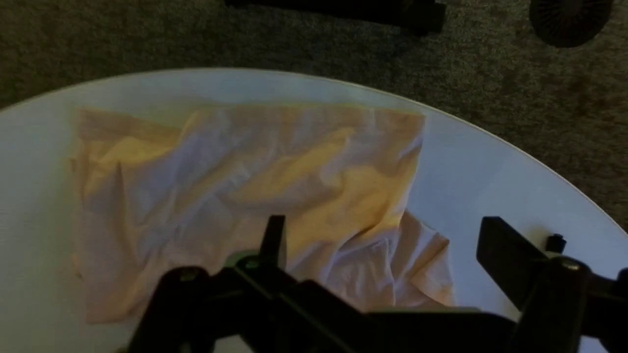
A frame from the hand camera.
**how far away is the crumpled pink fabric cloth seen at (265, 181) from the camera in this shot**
It's roughly 40.9 centimeters from the lens.

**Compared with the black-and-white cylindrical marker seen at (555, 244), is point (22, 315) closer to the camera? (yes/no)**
no

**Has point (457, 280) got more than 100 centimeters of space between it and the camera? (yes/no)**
no

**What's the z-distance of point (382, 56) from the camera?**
Looks like 108.3 centimeters.

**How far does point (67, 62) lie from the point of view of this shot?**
That's 113.0 centimeters.

